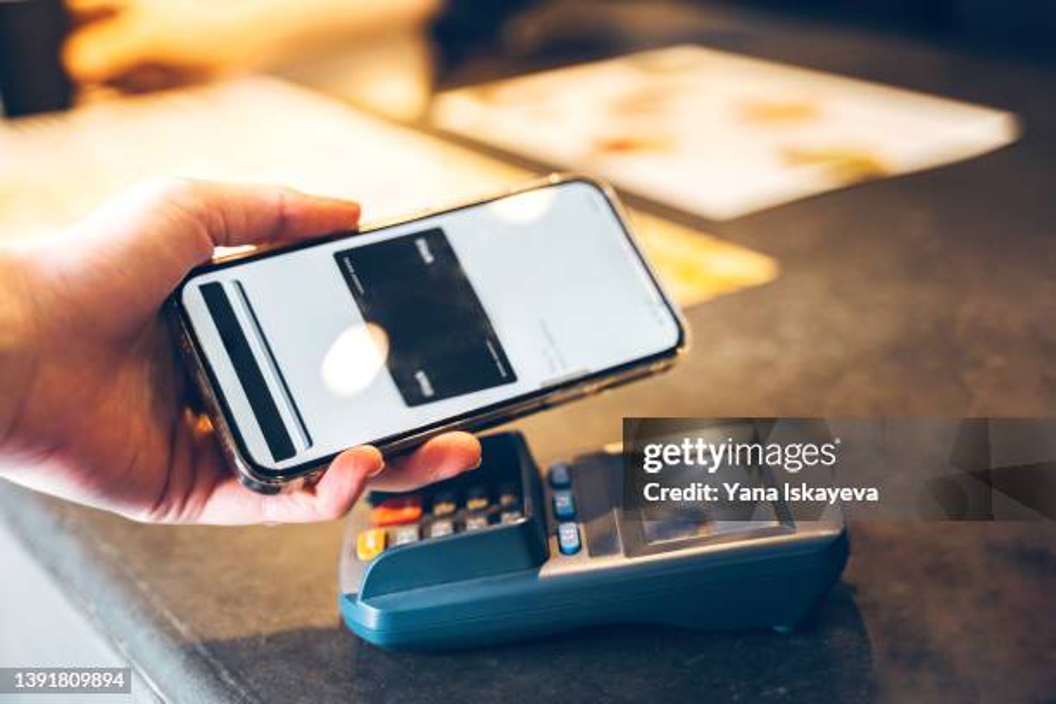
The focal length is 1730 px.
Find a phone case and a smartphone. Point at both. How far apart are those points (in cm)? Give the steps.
Phone case: pixel (437, 428), depth ≈ 53.5 cm
Smartphone: pixel (423, 328), depth ≈ 55.6 cm
Offset in the image plane ≈ 3.2 cm
Depth offset = 55.6 - 53.5 = 2.1 cm
Straight-line distance = √(offset in the image plane² + depth offset²) = √(3.2² + 2.1²) = 3.8 cm
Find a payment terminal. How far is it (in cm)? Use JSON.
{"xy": [572, 558], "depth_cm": 49.8}
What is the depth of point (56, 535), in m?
0.575
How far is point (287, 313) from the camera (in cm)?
55.4
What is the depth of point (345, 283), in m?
0.564
